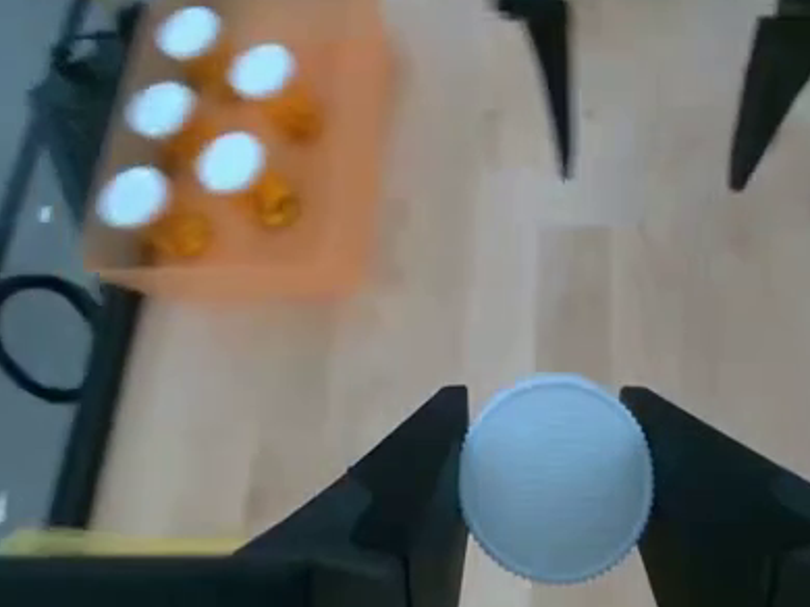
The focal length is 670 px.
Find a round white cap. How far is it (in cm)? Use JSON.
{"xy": [557, 462], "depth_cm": 8.8}
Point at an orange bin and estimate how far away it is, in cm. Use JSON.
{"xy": [304, 7], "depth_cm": 53.1}
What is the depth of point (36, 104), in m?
1.017
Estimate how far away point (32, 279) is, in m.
1.386
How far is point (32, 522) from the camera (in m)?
1.357
